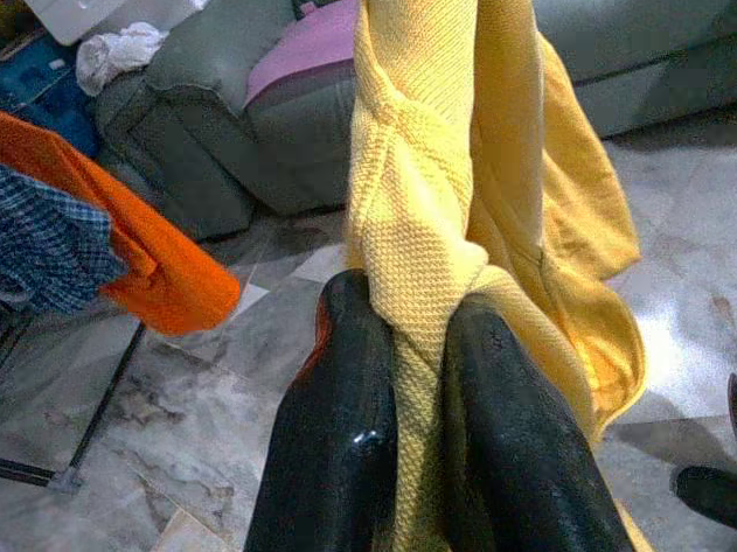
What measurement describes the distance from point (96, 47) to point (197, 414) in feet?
2.797

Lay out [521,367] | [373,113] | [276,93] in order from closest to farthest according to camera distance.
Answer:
[521,367] → [373,113] → [276,93]

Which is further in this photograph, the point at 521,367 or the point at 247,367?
the point at 247,367

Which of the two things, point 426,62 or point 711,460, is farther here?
point 711,460

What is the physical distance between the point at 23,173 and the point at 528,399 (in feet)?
3.166

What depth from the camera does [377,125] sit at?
0.302 feet

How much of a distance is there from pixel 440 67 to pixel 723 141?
1141mm

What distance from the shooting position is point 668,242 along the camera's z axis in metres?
0.884

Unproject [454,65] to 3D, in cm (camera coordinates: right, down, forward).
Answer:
(1.8, -4.3, 9.6)

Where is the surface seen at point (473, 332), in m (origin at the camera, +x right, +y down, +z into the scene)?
(0.015, 0.008, 0.069)

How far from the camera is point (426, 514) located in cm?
6.8

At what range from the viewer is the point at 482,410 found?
61 mm

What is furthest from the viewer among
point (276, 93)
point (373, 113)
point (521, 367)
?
point (276, 93)

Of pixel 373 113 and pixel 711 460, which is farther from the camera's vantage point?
pixel 711 460

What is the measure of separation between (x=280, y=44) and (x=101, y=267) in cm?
65.8

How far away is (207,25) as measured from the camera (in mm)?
1062

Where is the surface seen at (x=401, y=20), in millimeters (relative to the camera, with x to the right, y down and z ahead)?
(7, -53, 97)

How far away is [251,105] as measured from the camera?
1.006m

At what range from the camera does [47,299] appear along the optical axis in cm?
83.3

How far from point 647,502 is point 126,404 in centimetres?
116.1

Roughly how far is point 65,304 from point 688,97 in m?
1.279

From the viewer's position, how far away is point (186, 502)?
0.966m

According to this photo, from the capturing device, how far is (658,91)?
94.9 centimetres
